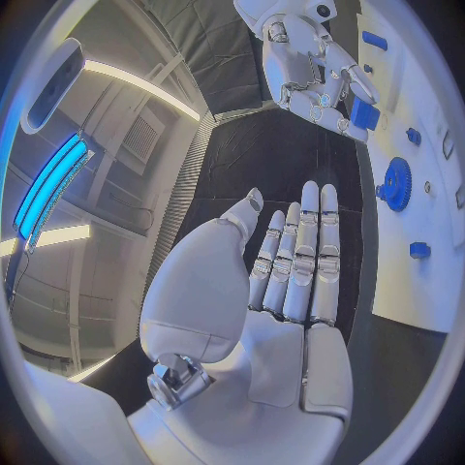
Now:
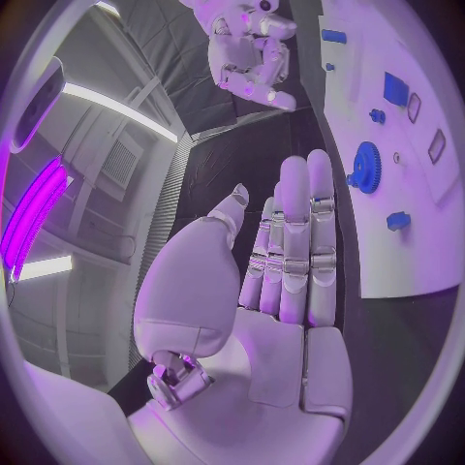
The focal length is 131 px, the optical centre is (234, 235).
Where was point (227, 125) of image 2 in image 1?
[251, 108]
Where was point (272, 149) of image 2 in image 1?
[298, 139]
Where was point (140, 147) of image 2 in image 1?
[162, 123]
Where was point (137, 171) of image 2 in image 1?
[157, 147]
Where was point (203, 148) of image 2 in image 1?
[226, 129]
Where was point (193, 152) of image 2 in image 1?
[215, 132]
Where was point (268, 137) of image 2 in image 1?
[294, 125]
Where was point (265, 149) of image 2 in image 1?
[291, 138]
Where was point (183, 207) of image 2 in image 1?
[202, 187]
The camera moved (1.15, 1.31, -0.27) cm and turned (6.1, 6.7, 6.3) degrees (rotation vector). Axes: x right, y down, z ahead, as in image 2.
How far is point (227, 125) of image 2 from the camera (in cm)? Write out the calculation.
In image 1: (251, 108)
Lens distortion: too large to triangulate
Depth by eye ≈ 118.3 cm
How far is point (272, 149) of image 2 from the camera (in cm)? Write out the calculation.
In image 1: (298, 139)
Lens distortion: too large to triangulate
Depth by eye ≈ 86.3 cm
